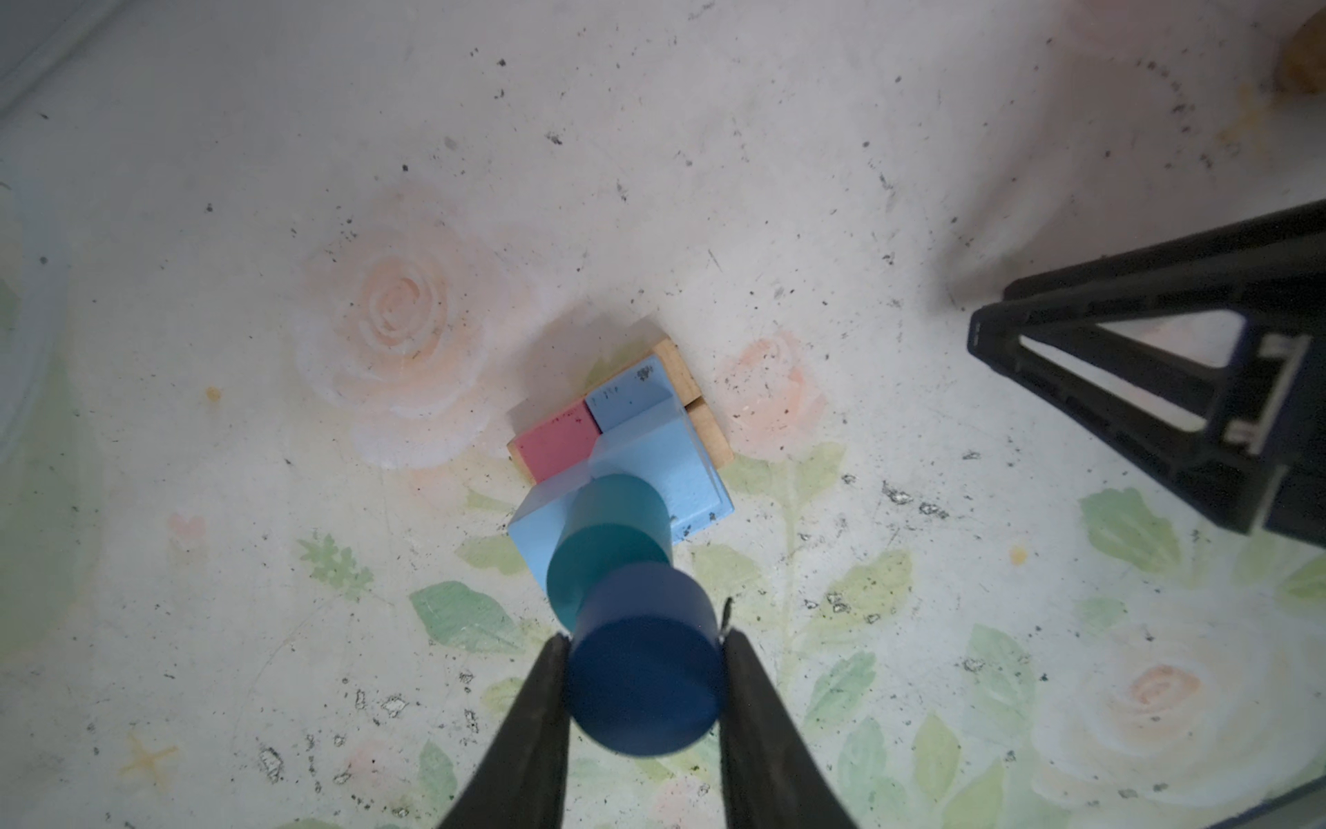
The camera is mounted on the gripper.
Set the gripper width for the navy cylinder near <646, 680>: how wide is it?
(1) 12.5cm (2) 2.7cm (3) 1.3cm (4) 5.8cm
(2)
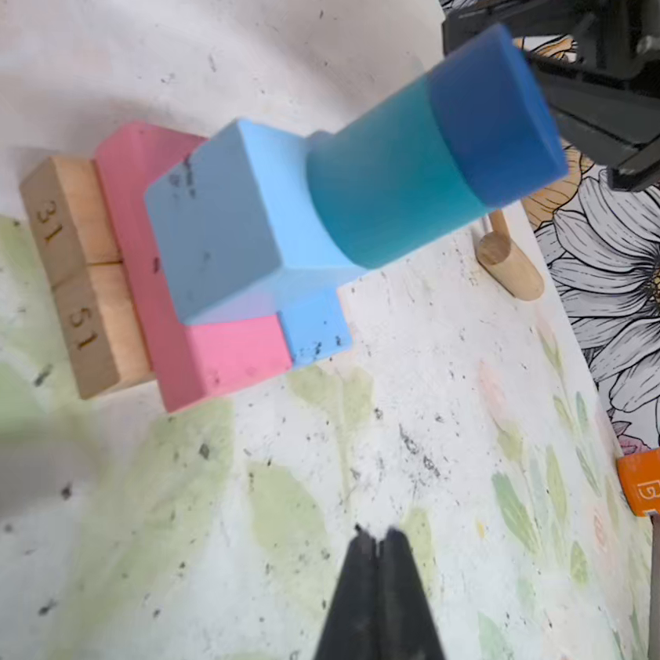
Set the gripper width for the teal cylinder: how wide is it?
(1) 1.4cm (2) 0.7cm (3) 3.0cm (4) 6.4cm
(3)
